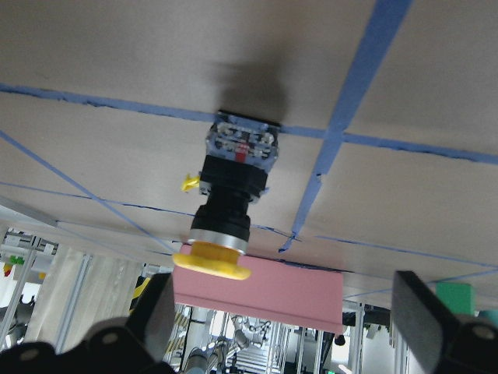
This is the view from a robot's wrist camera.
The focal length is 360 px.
left or right from the jaws to the button at pixel (230, 206): left
EE-frame vertical error the button at pixel (230, 206): 25mm up
the button at pixel (230, 206) approach depth from the jaw tips: 21mm
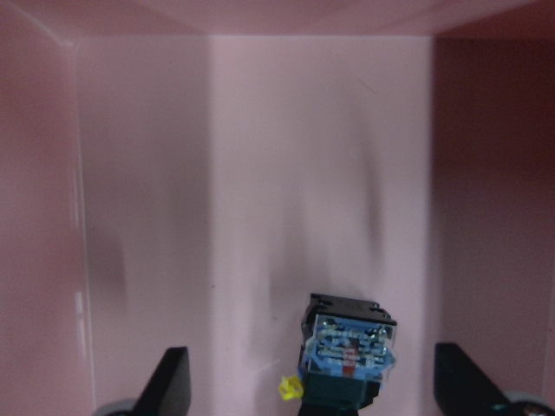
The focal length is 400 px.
left or right from the jaws to the glossy pink plastic tray at pixel (131, 173): left
EE-frame vertical error the glossy pink plastic tray at pixel (131, 173): 71mm up
the glossy pink plastic tray at pixel (131, 173) approach depth from the jaw tips: 25mm
